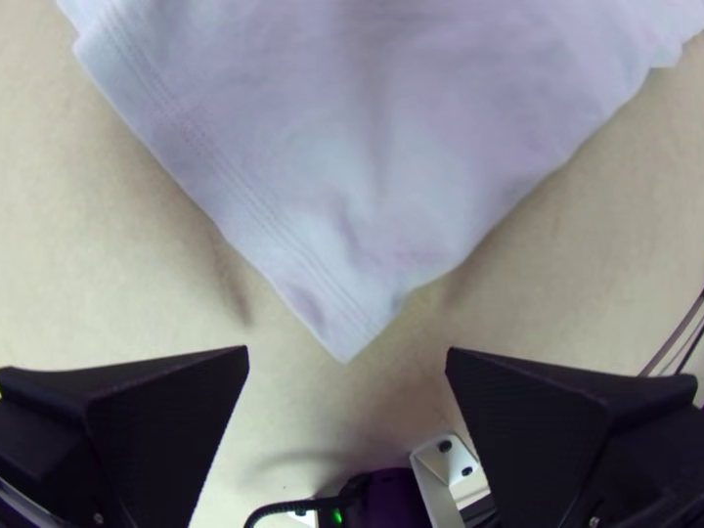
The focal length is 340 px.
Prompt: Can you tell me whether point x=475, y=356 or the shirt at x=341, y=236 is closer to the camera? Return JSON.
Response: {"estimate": "point x=475, y=356"}

